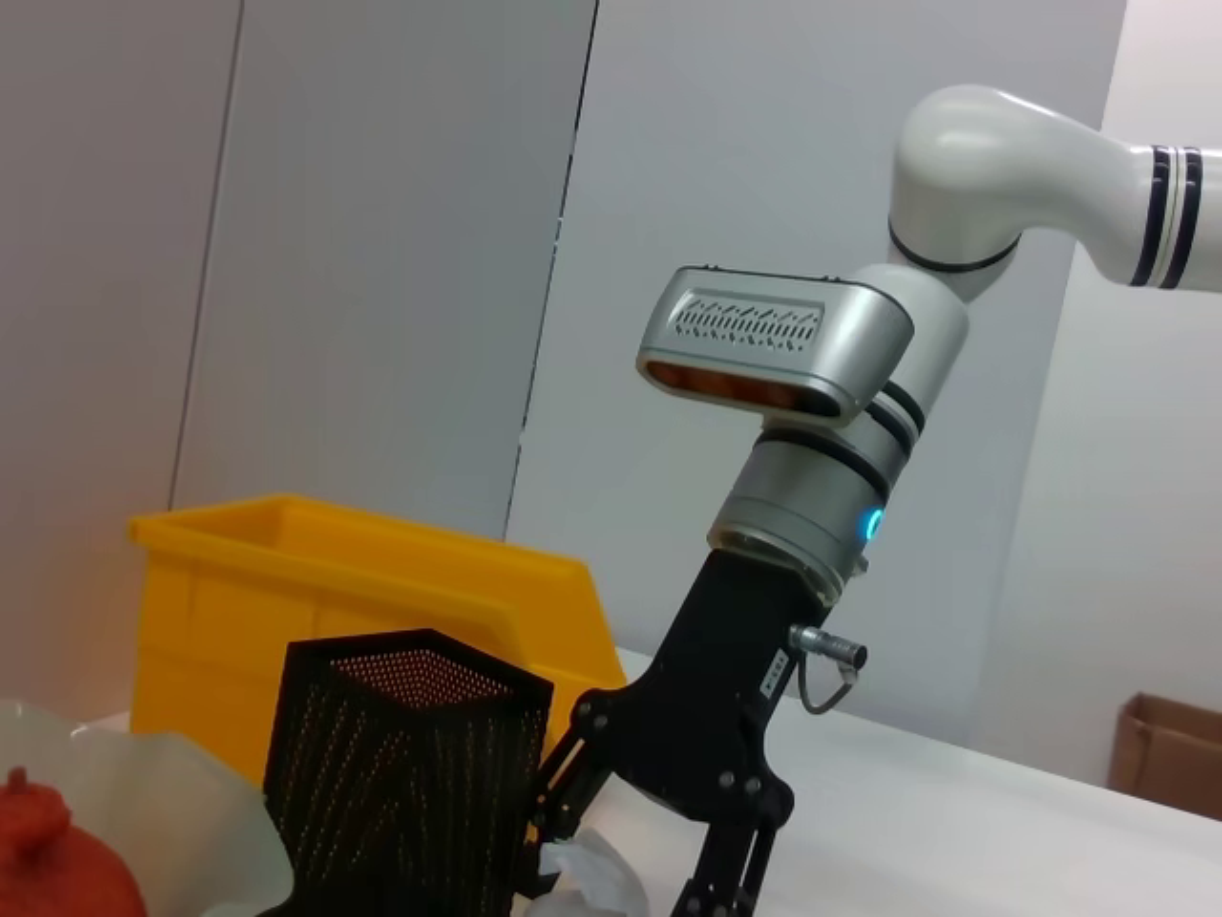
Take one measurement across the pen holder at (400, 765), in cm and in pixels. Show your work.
Physical size ≈ 9.6 cm
Edge pixels: (266, 772), (535, 772)
Size in pixels = 535 − 266 = 269 px
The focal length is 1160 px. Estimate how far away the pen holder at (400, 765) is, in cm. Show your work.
Depth = focal length × physical size ÷ size in pixels = 1160 × 9.6 ÷ 269 = 41.4 cm
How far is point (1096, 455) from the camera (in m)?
2.59
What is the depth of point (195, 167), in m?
0.59
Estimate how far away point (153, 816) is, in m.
0.43
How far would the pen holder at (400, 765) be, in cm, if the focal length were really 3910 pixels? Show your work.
Depth = focal length × physical size ÷ size in pixels = 3910 × 9.6 ÷ 269 = 139.5 cm
